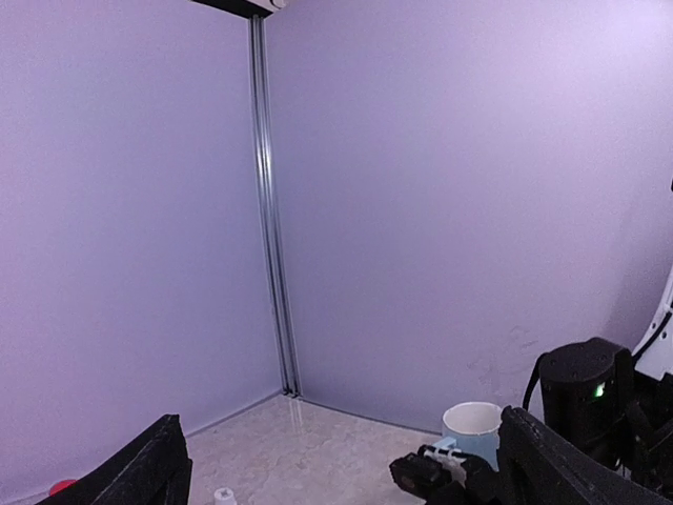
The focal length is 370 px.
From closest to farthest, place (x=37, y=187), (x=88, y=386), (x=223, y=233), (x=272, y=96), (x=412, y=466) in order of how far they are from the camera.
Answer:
(x=412, y=466), (x=37, y=187), (x=88, y=386), (x=223, y=233), (x=272, y=96)

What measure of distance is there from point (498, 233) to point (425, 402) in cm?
35.2

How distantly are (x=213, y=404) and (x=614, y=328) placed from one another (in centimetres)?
75.2

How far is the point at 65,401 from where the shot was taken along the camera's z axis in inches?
18.34

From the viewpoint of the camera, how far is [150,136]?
2.030 ft

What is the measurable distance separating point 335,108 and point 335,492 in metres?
0.680

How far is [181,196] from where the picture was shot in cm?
67.7

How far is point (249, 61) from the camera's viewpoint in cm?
80.8

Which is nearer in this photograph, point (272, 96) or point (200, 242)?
point (200, 242)

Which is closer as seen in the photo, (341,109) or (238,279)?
(341,109)

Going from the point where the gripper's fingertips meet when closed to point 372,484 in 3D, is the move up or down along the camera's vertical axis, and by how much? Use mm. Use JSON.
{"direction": "down", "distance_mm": 279}

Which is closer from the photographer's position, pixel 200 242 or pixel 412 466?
pixel 412 466

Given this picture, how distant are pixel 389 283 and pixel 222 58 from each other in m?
0.619

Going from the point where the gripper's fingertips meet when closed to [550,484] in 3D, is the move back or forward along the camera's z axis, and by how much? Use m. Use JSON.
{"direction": "back", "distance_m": 0.031}

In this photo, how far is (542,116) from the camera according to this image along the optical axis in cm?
48.2

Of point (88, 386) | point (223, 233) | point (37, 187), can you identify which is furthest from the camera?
point (223, 233)

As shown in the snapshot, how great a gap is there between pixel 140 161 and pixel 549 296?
736mm

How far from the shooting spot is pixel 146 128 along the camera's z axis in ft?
2.007

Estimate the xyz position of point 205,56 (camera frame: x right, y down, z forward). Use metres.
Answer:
(-0.292, -0.435, 0.708)

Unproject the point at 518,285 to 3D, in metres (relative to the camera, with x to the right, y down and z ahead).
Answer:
(0.287, 0.051, 0.541)

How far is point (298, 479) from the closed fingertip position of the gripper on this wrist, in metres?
0.490

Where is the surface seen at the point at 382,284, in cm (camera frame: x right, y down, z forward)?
(8.4, 5.9, 69.9)

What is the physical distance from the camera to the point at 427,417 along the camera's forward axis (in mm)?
669

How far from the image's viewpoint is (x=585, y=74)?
426mm

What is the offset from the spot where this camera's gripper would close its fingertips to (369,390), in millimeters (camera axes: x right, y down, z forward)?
(66, 239, 653)

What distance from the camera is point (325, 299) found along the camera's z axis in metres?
0.791

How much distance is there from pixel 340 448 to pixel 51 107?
2.485ft
